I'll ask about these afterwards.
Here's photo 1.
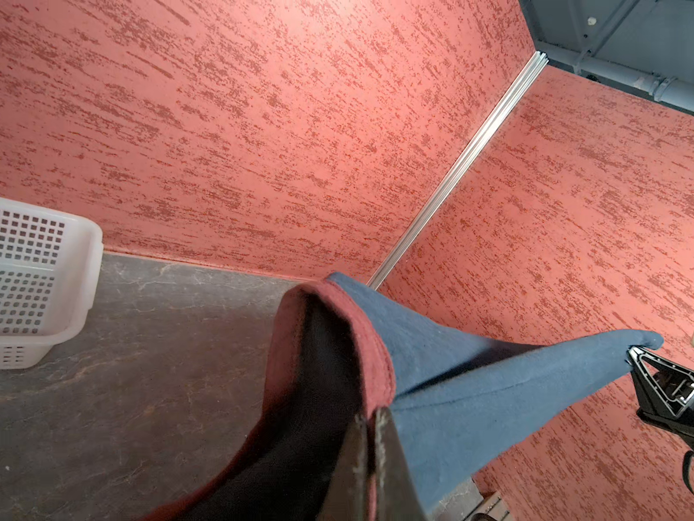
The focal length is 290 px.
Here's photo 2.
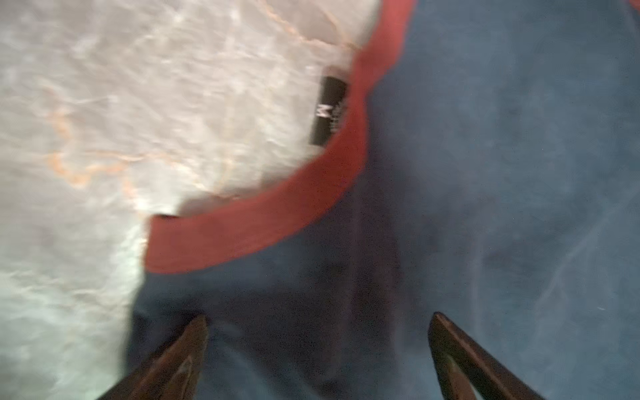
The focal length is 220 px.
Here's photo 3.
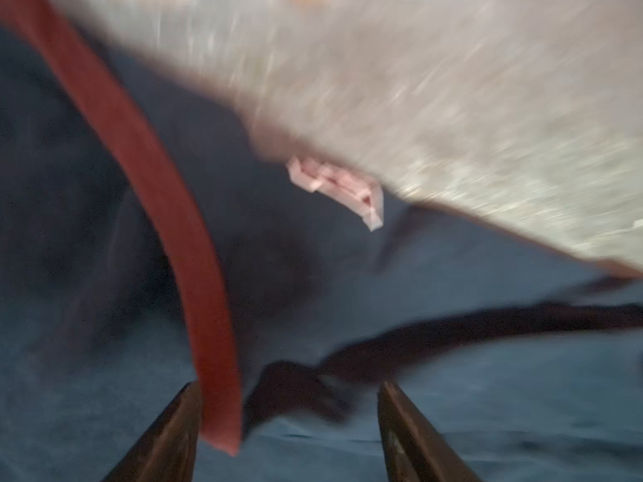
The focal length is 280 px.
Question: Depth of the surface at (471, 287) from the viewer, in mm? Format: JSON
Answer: {"answer_mm": 182}

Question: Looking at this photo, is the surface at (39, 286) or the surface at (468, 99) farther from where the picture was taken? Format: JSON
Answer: {"answer": "surface at (468, 99)"}

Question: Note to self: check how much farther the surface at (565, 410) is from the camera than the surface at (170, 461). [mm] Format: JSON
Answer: {"answer_mm": 119}

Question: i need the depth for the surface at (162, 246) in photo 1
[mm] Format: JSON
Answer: {"answer_mm": 752}

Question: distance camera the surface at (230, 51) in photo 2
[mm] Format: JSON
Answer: {"answer_mm": 98}

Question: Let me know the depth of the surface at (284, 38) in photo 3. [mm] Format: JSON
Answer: {"answer_mm": 150}

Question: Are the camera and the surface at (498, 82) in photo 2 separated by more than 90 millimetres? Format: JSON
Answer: {"answer": true}

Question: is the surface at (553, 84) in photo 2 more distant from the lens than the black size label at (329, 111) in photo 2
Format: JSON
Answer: {"answer": true}

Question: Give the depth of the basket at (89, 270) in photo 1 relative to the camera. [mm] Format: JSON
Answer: {"answer_mm": 502}

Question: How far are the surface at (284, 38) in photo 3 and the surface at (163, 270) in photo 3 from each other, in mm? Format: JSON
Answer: {"answer_mm": 132}

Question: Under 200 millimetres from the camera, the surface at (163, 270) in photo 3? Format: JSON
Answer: {"answer": true}

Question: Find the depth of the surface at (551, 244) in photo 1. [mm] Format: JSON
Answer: {"answer_mm": 745}

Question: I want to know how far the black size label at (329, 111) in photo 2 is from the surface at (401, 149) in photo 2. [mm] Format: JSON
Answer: {"answer_mm": 41}

